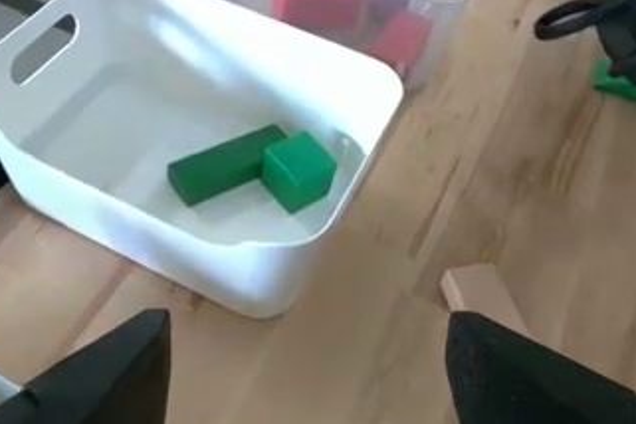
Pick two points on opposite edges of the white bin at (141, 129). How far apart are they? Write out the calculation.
Actual size ≈ 15.2 cm
Edge pixels: (105, 245), (226, 2)
Apparent size = √((226 − 105)² + (245 − 2)²) = 271 px
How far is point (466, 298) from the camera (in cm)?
34.0
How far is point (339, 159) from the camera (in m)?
0.390
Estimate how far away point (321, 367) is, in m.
0.324
